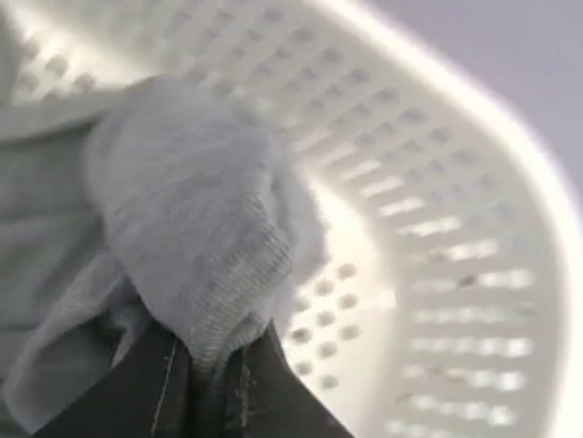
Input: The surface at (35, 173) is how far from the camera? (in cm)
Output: 26.5
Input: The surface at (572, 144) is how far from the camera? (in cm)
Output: 28.7
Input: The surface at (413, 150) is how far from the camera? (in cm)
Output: 26.6
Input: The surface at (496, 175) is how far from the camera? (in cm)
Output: 25.6
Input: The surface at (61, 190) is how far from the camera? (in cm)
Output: 26.5
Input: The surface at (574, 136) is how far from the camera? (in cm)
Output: 28.4
